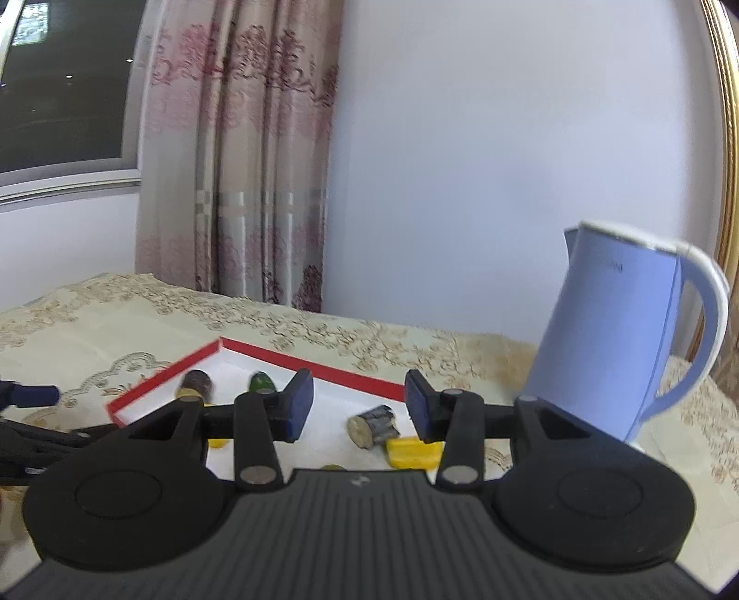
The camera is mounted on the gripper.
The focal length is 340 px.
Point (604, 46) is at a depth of 0.57 meters.
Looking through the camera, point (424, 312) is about 1.15 meters away.
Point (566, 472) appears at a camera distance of 0.05 meters.
